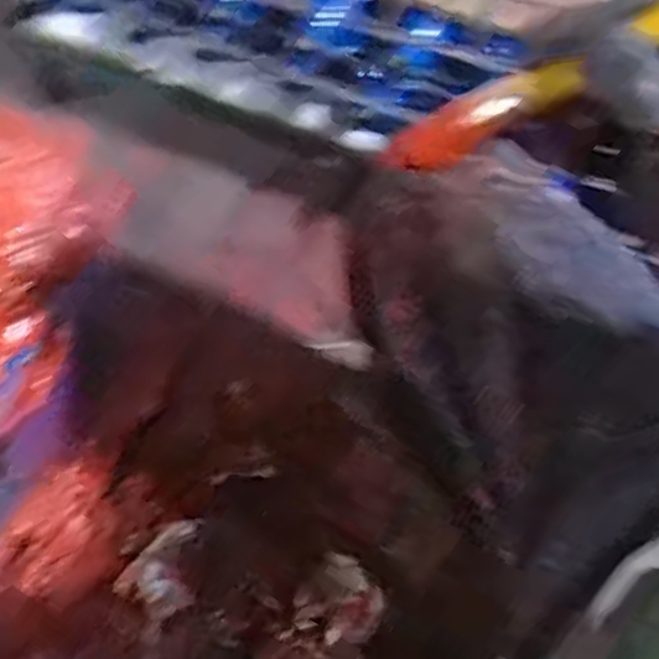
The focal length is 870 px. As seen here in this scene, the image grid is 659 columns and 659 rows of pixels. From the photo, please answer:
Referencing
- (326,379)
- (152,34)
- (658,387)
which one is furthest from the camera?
(326,379)

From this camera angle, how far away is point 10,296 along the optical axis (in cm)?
59.0

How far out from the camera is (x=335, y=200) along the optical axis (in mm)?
963

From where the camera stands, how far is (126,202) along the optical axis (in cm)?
97.0

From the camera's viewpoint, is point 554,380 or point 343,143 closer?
point 554,380

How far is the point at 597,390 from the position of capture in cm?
55.7

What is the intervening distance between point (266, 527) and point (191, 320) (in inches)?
8.87

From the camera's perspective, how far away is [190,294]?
87.9 cm

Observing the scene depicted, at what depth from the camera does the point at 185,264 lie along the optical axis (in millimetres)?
1002

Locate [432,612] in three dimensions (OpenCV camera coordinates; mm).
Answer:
(103, 289, 895)

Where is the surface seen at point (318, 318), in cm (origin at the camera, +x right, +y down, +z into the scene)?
(-1.4, -1.2, 101.0)

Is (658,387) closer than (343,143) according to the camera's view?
Yes

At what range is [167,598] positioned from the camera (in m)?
0.796

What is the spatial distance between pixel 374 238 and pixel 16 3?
0.495m

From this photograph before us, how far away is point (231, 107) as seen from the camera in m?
0.893

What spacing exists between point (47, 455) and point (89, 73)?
40.7 centimetres

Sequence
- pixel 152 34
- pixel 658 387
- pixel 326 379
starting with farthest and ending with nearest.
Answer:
pixel 326 379 > pixel 152 34 > pixel 658 387

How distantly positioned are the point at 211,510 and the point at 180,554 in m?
0.059

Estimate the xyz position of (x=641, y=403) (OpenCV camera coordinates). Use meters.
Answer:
(0.186, 0.045, 0.553)

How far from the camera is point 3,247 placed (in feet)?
1.882

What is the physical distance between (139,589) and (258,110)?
0.488 meters

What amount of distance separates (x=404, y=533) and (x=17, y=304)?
48.2 centimetres

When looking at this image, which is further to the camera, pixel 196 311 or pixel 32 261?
pixel 196 311
